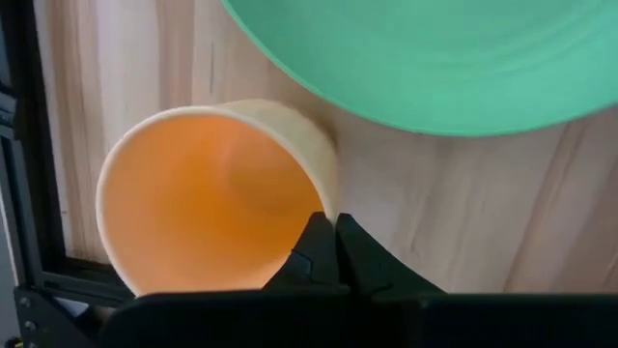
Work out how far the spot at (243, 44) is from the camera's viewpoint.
17.2 cm
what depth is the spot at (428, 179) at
18.3 cm
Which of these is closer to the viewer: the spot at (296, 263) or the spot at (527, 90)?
the spot at (296, 263)
